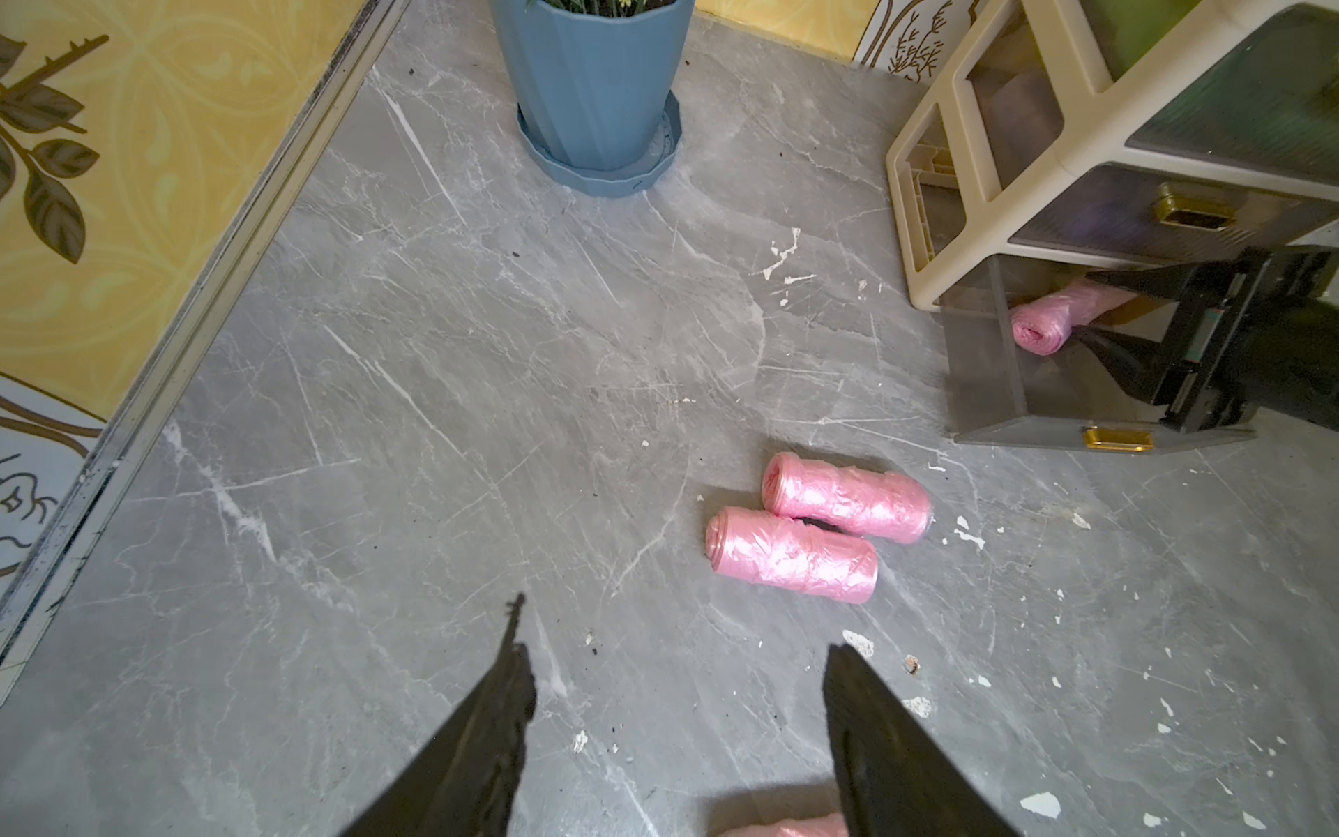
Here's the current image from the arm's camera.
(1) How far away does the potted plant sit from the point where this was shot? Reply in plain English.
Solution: Looks like 274mm.
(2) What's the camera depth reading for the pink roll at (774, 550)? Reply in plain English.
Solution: Roughly 273mm.
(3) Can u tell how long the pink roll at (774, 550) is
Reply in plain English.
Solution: Estimated 103mm.
